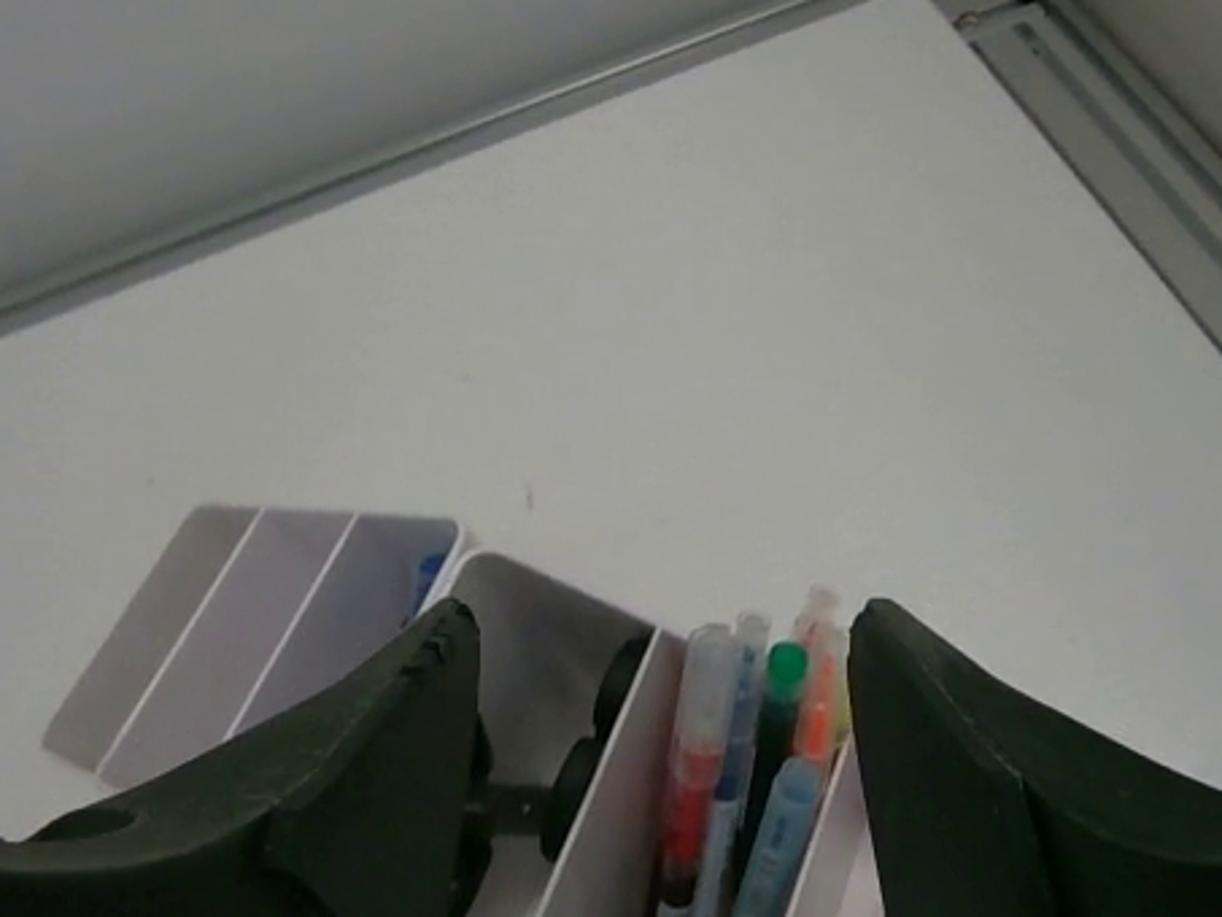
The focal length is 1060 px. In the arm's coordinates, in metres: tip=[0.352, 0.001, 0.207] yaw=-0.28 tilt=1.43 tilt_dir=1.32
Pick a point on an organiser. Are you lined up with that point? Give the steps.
Organiser: pixel (265, 602)
Spot straight below the gripper: (775, 837)
Offset right in the image ~ -0.153 m
Offset up in the image ~ 0.082 m
Image right, in the arm's axes = (cos(yaw), sin(yaw)) = (cos(-0.28), sin(-0.28)) = (0.961, -0.276)
Image up, in the arm's axes = (-sin(yaw), cos(yaw)) = (0.276, 0.961)
Move = offset right * image right + offset up * image up = -0.153 * (0.961, -0.276) + 0.082 * (0.276, 0.961) = (-0.124, 0.121) m
Target = tip + move = (0.352, 0.001) + (-0.124, 0.121) = (0.228, 0.122) m
Distance to move = sqrt((-0.124)**2 + 0.121**2) = 0.173 m
Lined up (within 0.02 m)? 0.173 >= 0.02, so no
